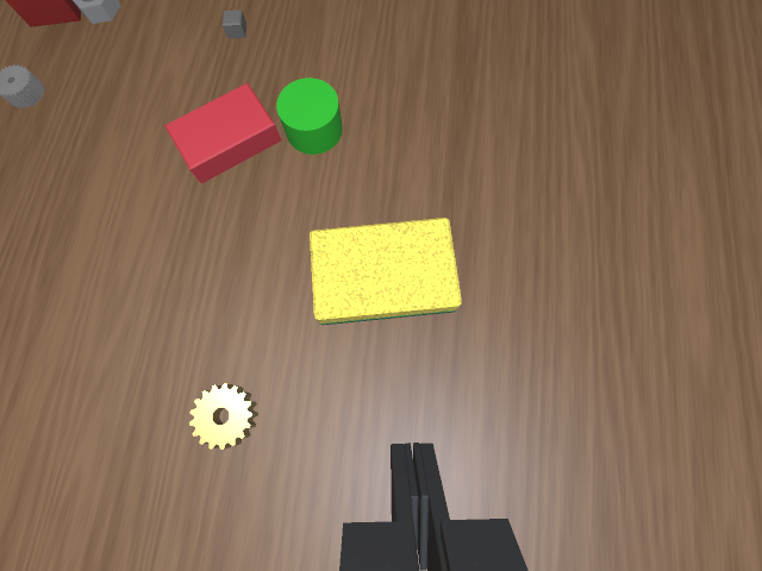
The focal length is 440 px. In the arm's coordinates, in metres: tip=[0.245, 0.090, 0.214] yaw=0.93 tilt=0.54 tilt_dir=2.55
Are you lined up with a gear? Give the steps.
Gear: at (212, 421)
Where the gripper would land: (397, 434)
Gap right in the image ~ -0.126 m
Gap up in the image ~ 0.011 m
Image right, in the arm's axes = (cos(yaw), sin(yaw)) = (cos(0.93), sin(0.93)) = (0.598, 0.802)
Image up, in the arm's axes = (-sin(yaw), cos(yaw)) = (-0.802, 0.598)
Move = gap right * image right + gap up * image up = -0.126 * (0.598, 0.802) + 0.011 * (-0.802, 0.598) = (-0.084, -0.094) m
Goal = tip + move = (0.245, 0.090) + (-0.084, -0.094) = (0.161, -0.004) m
Length of the move = sqrt((-0.084)**2 + (-0.094)**2) = 0.126 m
Lined up (within 0.02 m)? 0.126 >= 0.02, so no
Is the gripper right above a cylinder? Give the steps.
Cylinder: at (310, 115)
Where the gripper would land: (397, 434)
Gap right in the image ~ -0.061 m
Gap up in the image ~ 0.238 m
Image right, in the arm's axes = (cos(yaw), sin(yaw)) = (cos(0.93), sin(0.93)) = (0.598, 0.802)
Image up, in the arm's axes = (-sin(yaw), cos(yaw)) = (-0.802, 0.598)
Move = gap right * image right + gap up * image up = -0.061 * (0.598, 0.802) + 0.238 * (-0.802, 0.598) = (-0.227, 0.093) m
Goal = tip + move = (0.245, 0.090) + (-0.227, 0.093) = (0.018, 0.183) m
Length of the move = sqrt((-0.227)**2 + 0.093**2) = 0.245 m
Lined up (within 0.02 m)? 0.245 >= 0.02, so no
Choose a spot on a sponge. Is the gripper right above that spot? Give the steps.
Sponge: at (383, 271)
Where the gripper would land: (397, 434)
Gap right in the image ~ -0.006 m
Gap up in the image ~ 0.112 m
Image right, in the arm's axes = (cos(yaw), sin(yaw)) = (cos(0.93), sin(0.93)) = (0.598, 0.802)
Image up, in the arm's axes = (-sin(yaw), cos(yaw)) = (-0.802, 0.598)
Move = gap right * image right + gap up * image up = -0.006 * (0.598, 0.802) + 0.112 * (-0.802, 0.598) = (-0.093, 0.062) m
Goal = tip + move = (0.245, 0.090) + (-0.093, 0.062) = (0.152, 0.152) m
Length of the move = sqrt((-0.093)**2 + 0.062**2) = 0.112 m
Lined up (within 0.02 m)? 0.112 >= 0.02, so no
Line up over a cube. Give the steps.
Cube: at (235, 24)
Where the gripper would land: (397, 434)
Gap right in the image ~ -0.134 m
Gap up in the image ~ 0.347 m
Image right, in the arm's axes = (cos(yaw), sin(yaw)) = (cos(0.93), sin(0.93)) = (0.598, 0.802)
Image up, in the arm's axes = (-sin(yaw), cos(yaw)) = (-0.802, 0.598)
Move = gap right * image right + gap up * image up = -0.134 * (0.598, 0.802) + 0.347 * (-0.802, 0.598) = (-0.358, 0.100) m
Goal = tip + move = (0.245, 0.090) + (-0.358, 0.100) = (-0.113, 0.190) m
Length of the move = sqrt((-0.358)**2 + 0.100**2) = 0.372 m
Lined up before moving (within 0.02 m)? 0.372 >= 0.02, so no
